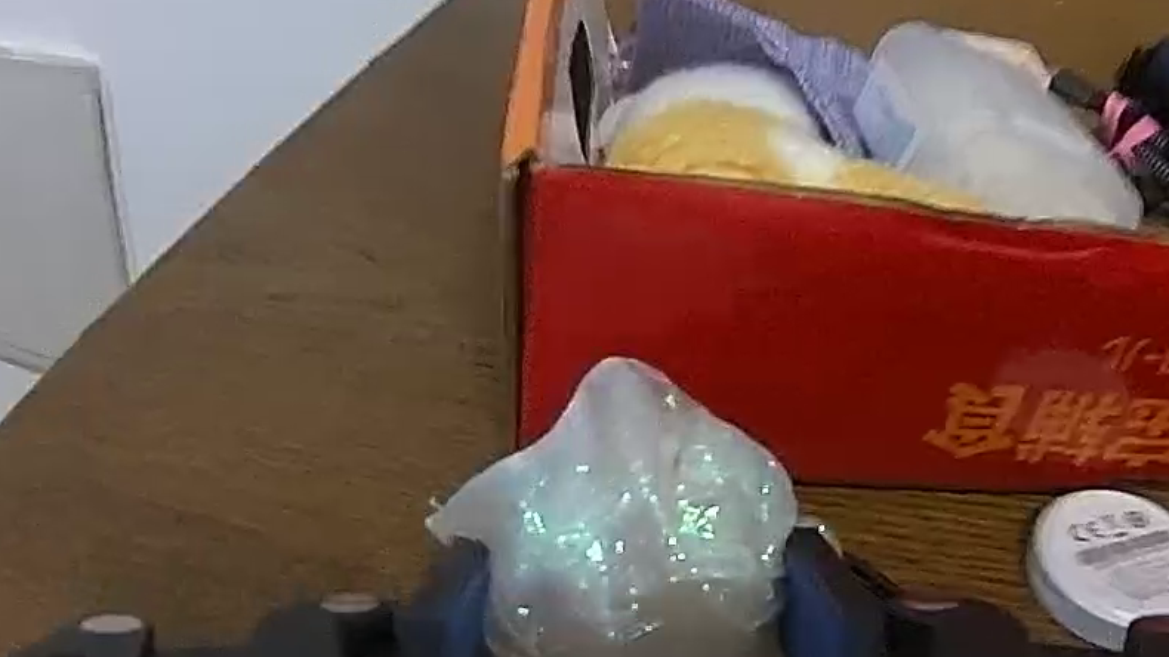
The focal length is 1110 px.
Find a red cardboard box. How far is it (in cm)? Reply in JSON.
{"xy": [895, 344], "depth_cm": 21.2}
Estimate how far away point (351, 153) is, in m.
0.34
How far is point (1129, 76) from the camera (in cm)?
40.9
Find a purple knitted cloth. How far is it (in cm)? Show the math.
Location: (690, 24)
Edge pixels: (635, 27), (858, 90)
Size in the image = √((858 − 635)² + (90 − 27)²) = 232 px
True size ≈ 6.7 cm
Distance from the camera = focal length × true size / size in the image = 1110 × 6.7 / 232 = 32.1 cm
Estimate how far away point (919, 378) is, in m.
0.22
